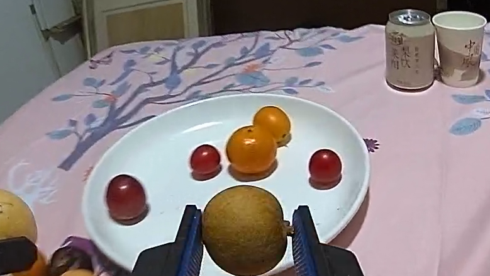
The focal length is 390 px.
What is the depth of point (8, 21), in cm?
133.1
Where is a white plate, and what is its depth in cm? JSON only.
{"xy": [156, 149], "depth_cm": 41.2}
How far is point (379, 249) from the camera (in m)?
0.265
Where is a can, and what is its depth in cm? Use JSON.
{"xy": [408, 29], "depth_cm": 42.6}
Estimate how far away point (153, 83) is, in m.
0.604
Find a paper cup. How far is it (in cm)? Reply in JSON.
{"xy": [457, 29], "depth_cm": 40.6}
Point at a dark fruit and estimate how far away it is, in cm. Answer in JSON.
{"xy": [125, 195], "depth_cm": 31.6}
